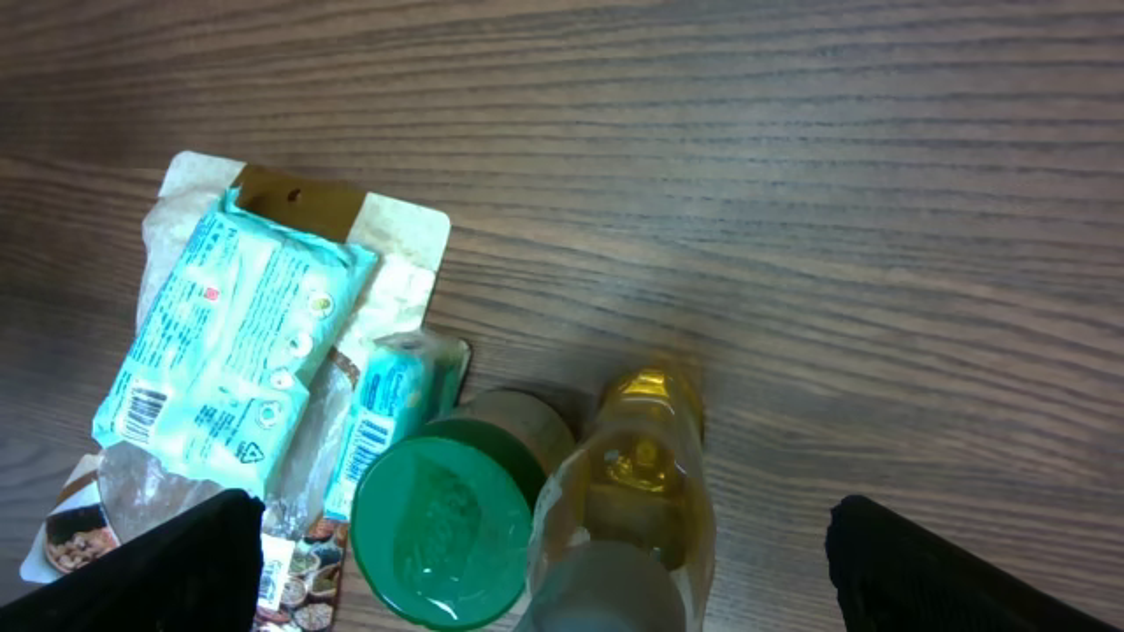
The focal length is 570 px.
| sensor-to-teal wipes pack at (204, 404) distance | 24.4 centimetres |
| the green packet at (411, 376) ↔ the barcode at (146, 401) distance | 12.1 centimetres |
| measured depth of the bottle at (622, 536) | 11.5 centimetres |
